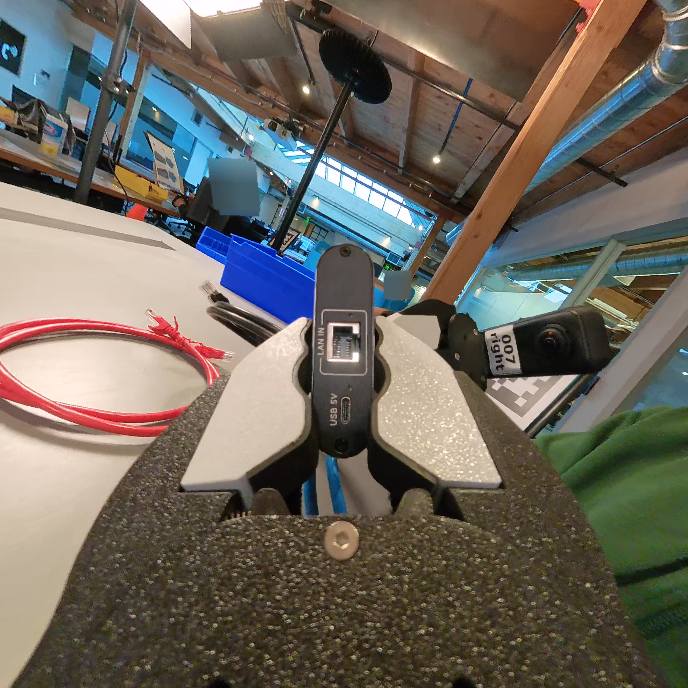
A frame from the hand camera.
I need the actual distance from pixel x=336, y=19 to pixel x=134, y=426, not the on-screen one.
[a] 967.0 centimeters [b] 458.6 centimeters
b
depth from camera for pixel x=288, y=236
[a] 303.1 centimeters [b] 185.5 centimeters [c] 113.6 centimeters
a
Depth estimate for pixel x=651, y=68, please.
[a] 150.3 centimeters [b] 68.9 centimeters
a
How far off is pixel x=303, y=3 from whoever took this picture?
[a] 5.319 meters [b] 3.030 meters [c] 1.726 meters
b
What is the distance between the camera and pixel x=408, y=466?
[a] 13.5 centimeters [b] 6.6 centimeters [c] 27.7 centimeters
b
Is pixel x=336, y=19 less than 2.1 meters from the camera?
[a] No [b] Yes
a
